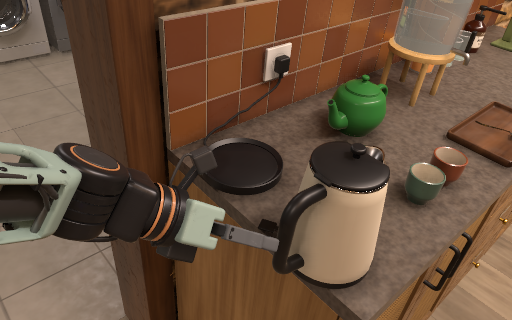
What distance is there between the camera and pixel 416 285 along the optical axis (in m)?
0.974

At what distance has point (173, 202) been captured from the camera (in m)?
0.434

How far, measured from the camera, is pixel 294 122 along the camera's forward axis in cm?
107.1

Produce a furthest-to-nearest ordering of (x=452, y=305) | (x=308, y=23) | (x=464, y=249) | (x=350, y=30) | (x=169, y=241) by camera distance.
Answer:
1. (x=452, y=305)
2. (x=350, y=30)
3. (x=308, y=23)
4. (x=464, y=249)
5. (x=169, y=241)

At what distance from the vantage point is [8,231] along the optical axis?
1.073 feet

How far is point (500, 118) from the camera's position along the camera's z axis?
1.168 meters

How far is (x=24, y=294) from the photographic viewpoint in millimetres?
1577

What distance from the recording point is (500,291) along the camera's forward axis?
5.803ft

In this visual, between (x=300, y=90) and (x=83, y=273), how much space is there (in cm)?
119.8

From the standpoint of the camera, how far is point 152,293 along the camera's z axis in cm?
120.3

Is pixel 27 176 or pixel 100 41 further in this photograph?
pixel 100 41

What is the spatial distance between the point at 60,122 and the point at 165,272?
176.2 centimetres

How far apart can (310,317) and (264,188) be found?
0.260m

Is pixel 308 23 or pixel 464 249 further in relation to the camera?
pixel 308 23

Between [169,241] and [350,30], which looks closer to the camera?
[169,241]

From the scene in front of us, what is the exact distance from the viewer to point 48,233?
347mm

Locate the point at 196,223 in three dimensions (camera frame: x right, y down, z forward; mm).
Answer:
(-64, 68, 433)

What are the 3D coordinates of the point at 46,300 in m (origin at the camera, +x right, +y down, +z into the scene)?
(-0.812, 0.544, 1.564)

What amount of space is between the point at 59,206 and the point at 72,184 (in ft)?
0.069

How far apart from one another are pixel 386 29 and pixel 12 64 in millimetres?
2976

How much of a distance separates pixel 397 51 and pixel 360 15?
0.487ft

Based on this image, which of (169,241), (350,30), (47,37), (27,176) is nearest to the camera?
(27,176)

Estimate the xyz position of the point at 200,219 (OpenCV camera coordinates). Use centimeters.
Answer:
(-6.0, 6.4, 43.6)
